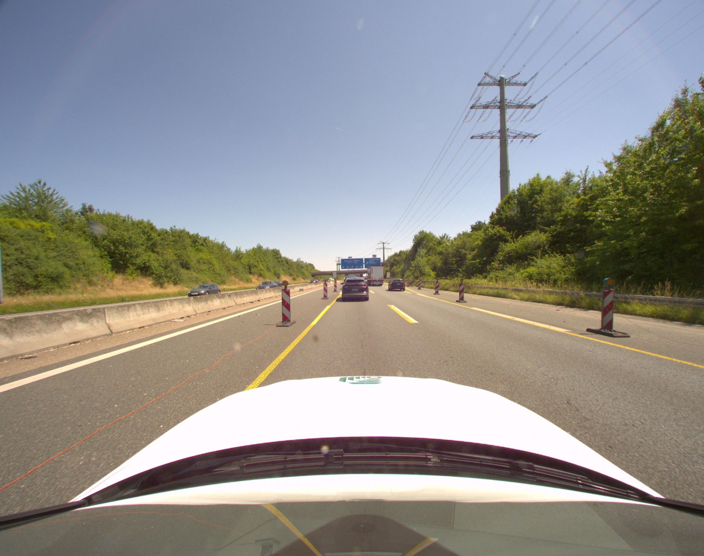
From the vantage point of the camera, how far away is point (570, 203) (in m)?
23.3

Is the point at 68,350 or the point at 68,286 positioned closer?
the point at 68,350

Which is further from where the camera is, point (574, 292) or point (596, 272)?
point (596, 272)

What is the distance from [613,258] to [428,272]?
30.5 meters

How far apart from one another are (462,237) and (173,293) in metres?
46.2

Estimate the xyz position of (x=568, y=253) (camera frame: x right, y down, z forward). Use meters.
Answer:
(16.78, -1.76, 20.94)

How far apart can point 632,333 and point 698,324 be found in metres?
3.81

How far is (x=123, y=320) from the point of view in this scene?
7.99 m

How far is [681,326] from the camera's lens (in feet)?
26.2

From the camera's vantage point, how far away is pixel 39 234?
26.3 meters

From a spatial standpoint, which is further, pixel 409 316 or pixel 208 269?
pixel 208 269

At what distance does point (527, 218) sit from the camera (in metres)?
30.2

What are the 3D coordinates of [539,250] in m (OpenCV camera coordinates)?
(15.40, -2.17, 22.26)

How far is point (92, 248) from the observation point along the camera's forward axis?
33.3m

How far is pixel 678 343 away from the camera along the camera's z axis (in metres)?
5.89

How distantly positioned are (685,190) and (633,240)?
279cm

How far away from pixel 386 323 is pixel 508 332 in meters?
3.55

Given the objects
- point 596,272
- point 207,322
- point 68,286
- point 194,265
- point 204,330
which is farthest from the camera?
point 194,265

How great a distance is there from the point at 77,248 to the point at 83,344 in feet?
112

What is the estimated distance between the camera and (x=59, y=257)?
27.6 meters

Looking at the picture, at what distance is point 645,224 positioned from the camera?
12.5 m

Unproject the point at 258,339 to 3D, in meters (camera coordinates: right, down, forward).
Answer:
(-2.52, 1.58, 6.71)

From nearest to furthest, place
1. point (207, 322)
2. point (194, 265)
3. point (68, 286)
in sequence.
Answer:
1. point (207, 322)
2. point (68, 286)
3. point (194, 265)
